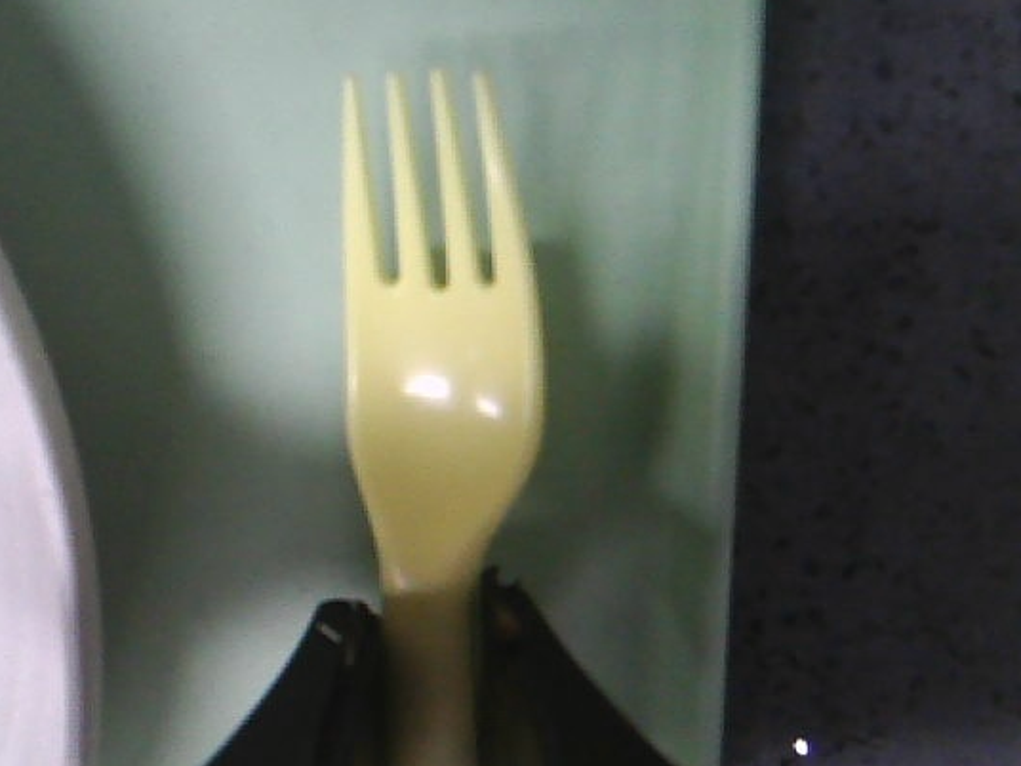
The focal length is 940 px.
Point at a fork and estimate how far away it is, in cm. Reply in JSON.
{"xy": [442, 355], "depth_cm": 10.8}
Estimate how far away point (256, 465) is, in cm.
13.1
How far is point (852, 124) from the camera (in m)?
0.12
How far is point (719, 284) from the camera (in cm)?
11.5
